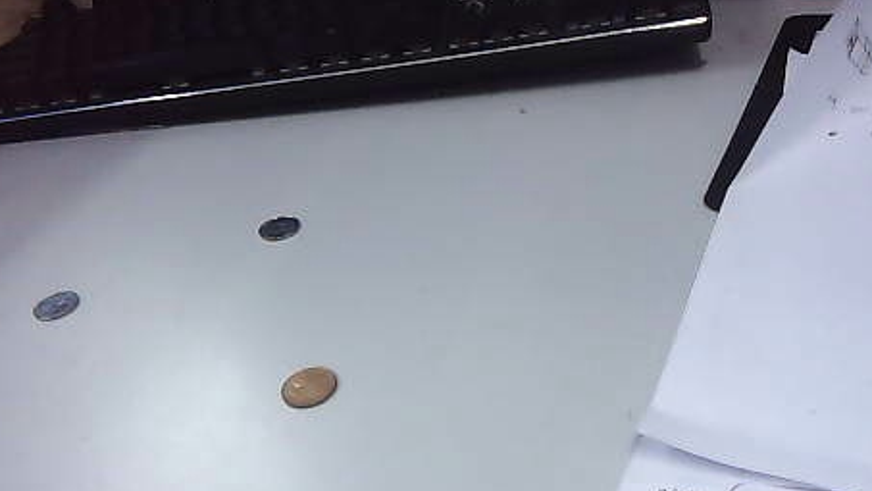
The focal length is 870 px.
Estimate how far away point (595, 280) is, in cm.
34.3
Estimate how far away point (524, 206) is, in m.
0.391
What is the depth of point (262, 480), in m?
0.286
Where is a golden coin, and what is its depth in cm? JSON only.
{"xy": [308, 386], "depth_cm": 31.7}
